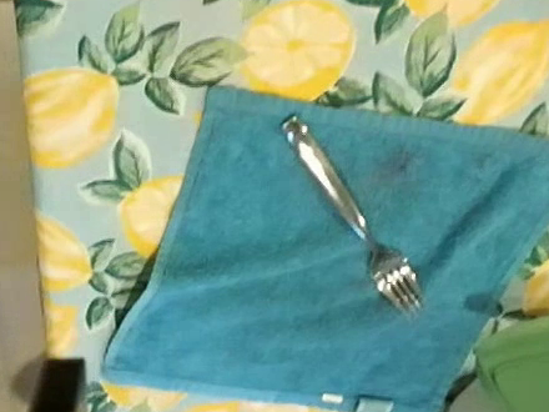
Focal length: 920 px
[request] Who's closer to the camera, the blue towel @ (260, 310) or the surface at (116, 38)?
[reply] surface at (116, 38)
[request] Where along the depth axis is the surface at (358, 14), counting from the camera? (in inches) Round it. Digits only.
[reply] 25
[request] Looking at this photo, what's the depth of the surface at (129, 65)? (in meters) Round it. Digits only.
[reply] 0.62
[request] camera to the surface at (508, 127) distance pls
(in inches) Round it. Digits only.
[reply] 28
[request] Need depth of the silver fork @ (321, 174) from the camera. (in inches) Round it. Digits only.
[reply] 27
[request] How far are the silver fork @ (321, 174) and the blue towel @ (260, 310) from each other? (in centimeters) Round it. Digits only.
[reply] 13
